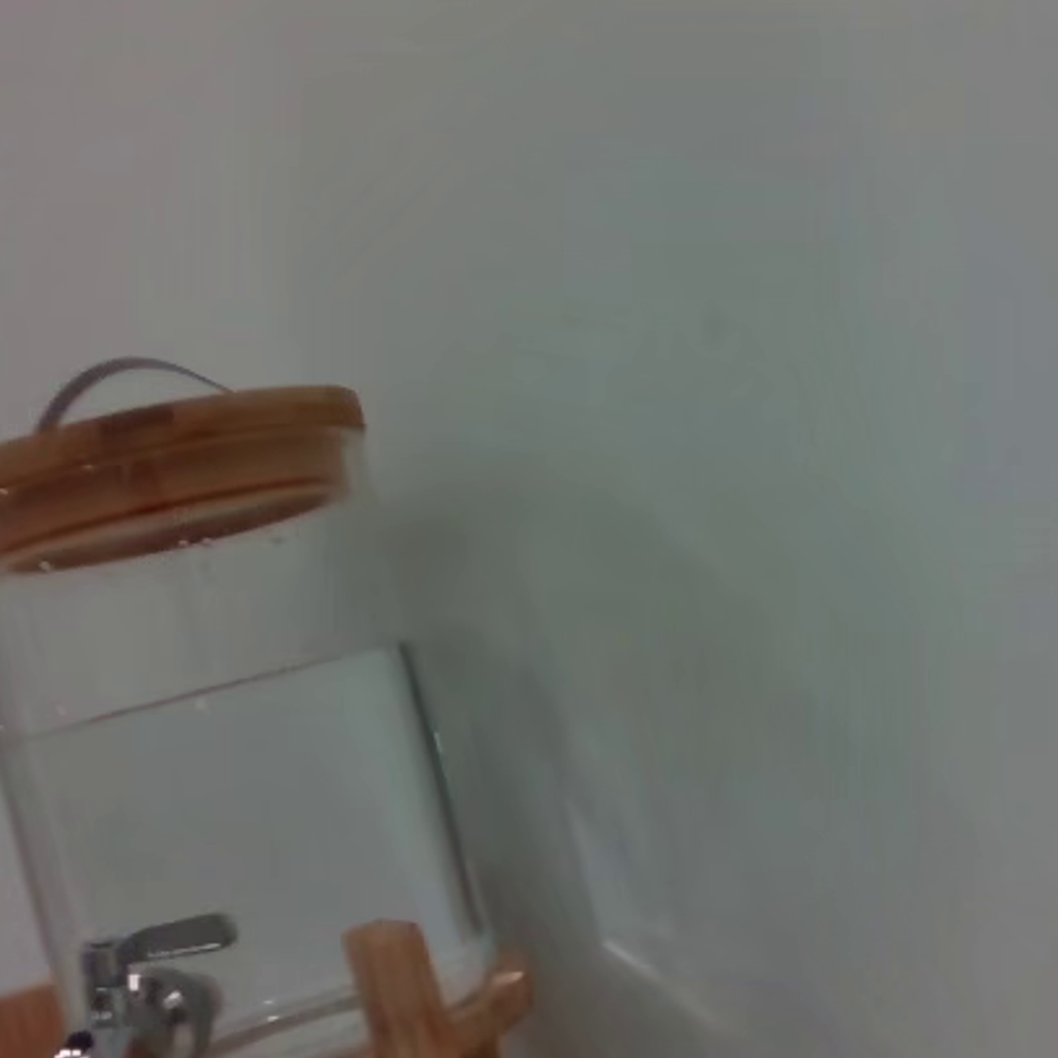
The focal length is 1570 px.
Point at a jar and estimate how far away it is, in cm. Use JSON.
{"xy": [172, 588], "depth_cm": 51.7}
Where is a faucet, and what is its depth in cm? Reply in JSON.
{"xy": [149, 1012], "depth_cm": 50.0}
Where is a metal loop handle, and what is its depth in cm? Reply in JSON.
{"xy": [115, 367], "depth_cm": 75.1}
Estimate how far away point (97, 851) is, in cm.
51.4
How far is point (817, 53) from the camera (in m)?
0.512
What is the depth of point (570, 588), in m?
0.618
